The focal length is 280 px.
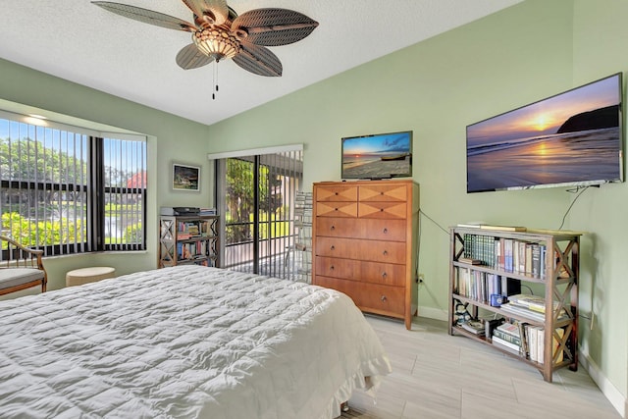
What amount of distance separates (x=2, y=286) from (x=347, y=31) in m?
3.84

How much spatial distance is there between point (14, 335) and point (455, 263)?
292 cm

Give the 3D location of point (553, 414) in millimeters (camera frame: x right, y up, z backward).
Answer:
(1384, -1183, -1594)

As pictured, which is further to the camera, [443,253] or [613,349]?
[443,253]

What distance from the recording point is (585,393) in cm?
177

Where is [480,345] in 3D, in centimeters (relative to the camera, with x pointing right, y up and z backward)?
(144, -118, -239)

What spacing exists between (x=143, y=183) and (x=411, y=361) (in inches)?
153

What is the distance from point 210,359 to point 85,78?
11.2ft

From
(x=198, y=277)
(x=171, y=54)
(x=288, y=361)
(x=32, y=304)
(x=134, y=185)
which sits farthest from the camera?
(x=134, y=185)

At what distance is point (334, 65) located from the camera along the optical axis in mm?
3242

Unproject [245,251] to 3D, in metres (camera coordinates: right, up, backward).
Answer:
(-1.11, -0.68, -4.48)

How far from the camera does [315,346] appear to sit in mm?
1229

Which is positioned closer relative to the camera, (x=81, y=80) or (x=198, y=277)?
(x=198, y=277)

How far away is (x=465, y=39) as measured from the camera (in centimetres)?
281

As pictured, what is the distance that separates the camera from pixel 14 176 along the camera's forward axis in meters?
2.97

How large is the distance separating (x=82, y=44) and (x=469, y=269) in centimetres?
392

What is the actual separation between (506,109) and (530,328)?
1.94 meters

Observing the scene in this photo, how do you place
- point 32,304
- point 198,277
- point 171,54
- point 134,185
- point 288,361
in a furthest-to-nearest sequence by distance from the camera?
point 134,185 → point 171,54 → point 198,277 → point 32,304 → point 288,361

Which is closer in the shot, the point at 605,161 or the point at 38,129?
the point at 605,161

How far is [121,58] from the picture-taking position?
8.64 feet

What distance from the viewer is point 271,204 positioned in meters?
4.38

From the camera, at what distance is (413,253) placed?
299 cm

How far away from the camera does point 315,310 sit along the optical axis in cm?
144
